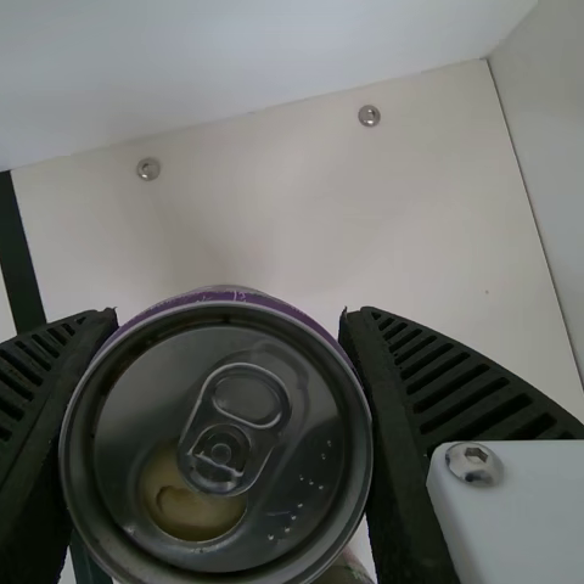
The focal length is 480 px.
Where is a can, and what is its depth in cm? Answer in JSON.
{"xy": [218, 444], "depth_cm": 8.3}
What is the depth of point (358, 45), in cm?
25.0
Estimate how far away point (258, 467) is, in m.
0.08
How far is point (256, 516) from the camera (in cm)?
8.3
